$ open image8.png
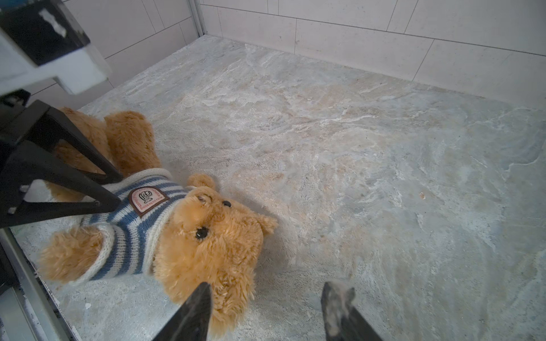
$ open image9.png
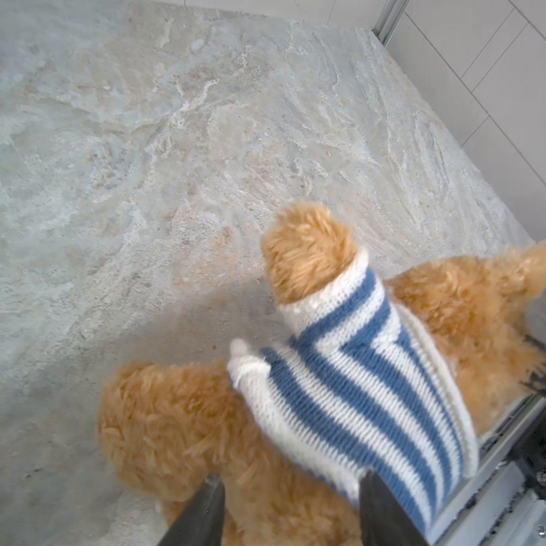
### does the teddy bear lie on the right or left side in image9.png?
left

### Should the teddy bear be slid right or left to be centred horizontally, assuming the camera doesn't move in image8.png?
right

